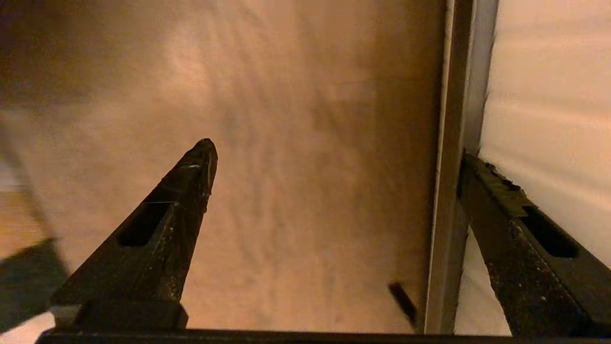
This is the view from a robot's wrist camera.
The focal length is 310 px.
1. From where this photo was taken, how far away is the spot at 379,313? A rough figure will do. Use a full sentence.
In this image, the depth of the spot at 379,313 is roughly 520 millimeters.
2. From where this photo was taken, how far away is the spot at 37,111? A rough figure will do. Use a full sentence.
In this image, the depth of the spot at 37,111 is roughly 322 millimeters.
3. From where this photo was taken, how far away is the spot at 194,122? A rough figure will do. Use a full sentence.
In this image, the depth of the spot at 194,122 is roughly 355 millimeters.
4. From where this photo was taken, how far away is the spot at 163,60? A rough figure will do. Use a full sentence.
In this image, the depth of the spot at 163,60 is roughly 326 millimeters.
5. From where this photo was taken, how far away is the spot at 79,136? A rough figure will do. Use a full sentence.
In this image, the depth of the spot at 79,136 is roughly 338 millimeters.
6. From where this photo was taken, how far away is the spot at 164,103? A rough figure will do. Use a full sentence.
In this image, the depth of the spot at 164,103 is roughly 342 millimeters.
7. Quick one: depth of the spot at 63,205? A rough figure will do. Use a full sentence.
Along the camera's viewing axis, the spot at 63,205 is 361 millimeters out.
